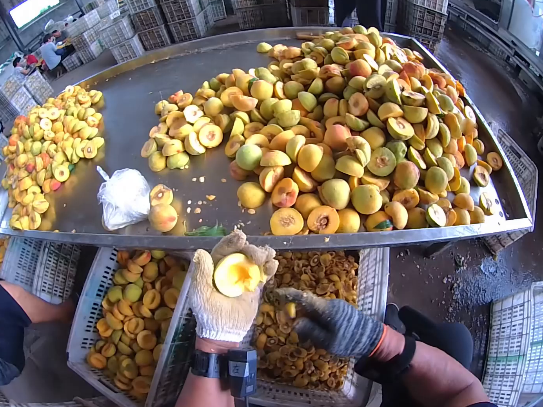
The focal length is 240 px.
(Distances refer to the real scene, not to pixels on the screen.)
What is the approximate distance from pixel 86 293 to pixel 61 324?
48.9 cm

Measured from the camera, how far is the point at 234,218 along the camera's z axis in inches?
20.03

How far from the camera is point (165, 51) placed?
1.01 m

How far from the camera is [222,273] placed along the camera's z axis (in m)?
0.28

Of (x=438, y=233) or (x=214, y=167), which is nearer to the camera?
(x=438, y=233)

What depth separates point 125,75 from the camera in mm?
1015

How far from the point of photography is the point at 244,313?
0.965ft

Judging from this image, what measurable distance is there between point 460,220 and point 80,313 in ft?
3.56

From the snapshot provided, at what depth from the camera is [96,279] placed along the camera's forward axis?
60.2cm

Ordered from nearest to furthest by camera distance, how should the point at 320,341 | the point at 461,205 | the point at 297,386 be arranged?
the point at 320,341
the point at 461,205
the point at 297,386

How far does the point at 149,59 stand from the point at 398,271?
157.5 cm

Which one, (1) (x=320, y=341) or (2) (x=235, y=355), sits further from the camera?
(1) (x=320, y=341)

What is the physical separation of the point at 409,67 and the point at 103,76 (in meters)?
1.52

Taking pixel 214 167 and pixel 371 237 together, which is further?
pixel 214 167

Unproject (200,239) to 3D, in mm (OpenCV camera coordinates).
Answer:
(-132, 68, 436)

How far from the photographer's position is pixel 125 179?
50.1 centimetres

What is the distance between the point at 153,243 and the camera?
0.43 meters

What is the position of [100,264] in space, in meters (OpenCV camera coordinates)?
(-0.553, 0.197, 0.624)

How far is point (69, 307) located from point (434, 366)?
4.284ft

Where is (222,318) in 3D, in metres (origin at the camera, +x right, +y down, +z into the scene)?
(-0.058, 0.140, 0.267)

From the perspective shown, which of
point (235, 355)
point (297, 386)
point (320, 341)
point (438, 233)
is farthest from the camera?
point (297, 386)

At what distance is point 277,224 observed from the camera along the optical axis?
46.6 cm

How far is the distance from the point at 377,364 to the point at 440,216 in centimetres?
32.7
